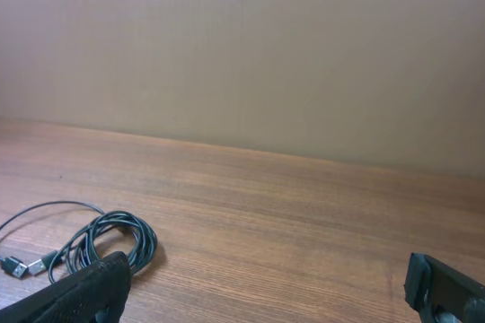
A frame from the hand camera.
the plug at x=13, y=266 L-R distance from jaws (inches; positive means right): -11
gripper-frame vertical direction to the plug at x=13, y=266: down
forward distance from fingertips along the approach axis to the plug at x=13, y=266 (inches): 6
